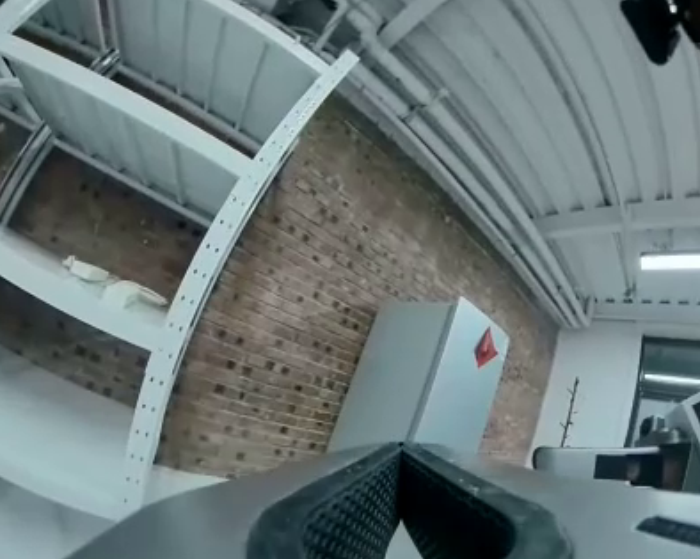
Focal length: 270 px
Question: What's the camera depth reading for point (587, 155)? In cm, please.
Answer: I'd estimate 139 centimetres.

Question: Going by depth from the camera, is point (267, 412) the nearer one relative to point (336, 345)?
Answer: Yes

Question: farther from camera: point (381, 87) or point (244, 112)?
Answer: Probably point (381, 87).

Question: Not the pixel distance, the real one: how far is point (244, 112) from point (548, 268)? In cm, please.
Answer: Just about 269 centimetres.

Question: Which one is deeper in the image, point (535, 89) or point (548, 268)?
Answer: Point (548, 268).

Question: how far away is point (336, 345) from point (267, 412)
In cm, please.
Answer: Roughly 50 centimetres in a straight line.

Question: Tell me how far it is between point (587, 155) and point (381, 87). In cm, please.
Answer: That's roughly 147 centimetres.

